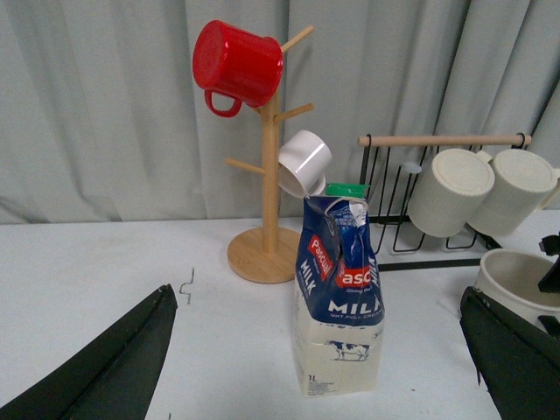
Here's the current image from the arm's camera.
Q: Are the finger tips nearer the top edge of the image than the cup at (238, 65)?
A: no
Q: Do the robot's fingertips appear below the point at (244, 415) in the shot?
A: no
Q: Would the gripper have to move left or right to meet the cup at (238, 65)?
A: left
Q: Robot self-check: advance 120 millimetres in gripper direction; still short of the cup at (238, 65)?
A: yes
